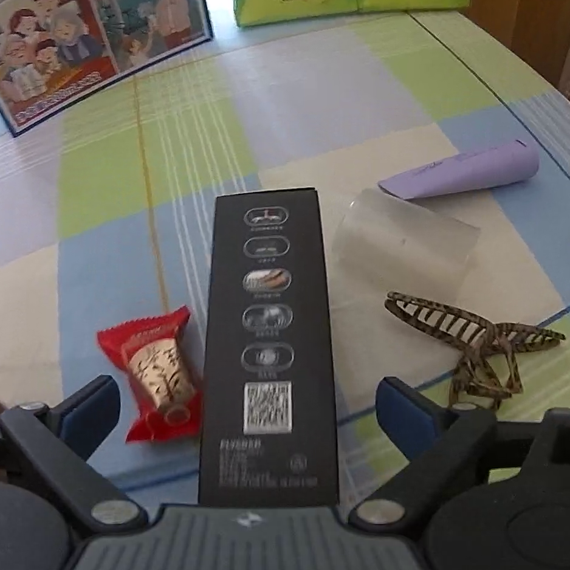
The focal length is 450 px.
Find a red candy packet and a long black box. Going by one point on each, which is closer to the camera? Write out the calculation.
Red candy packet: pixel (154, 370), depth ≈ 20.9 cm
Long black box: pixel (267, 346), depth ≈ 15.1 cm
Comparison: 15.1 < 20.9
Closer: long black box
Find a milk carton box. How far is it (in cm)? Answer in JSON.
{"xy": [63, 0], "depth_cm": 31.0}
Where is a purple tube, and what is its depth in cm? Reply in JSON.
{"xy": [465, 169], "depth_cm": 25.5}
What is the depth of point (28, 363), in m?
0.249
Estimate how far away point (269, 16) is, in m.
0.411
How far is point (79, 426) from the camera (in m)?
0.111
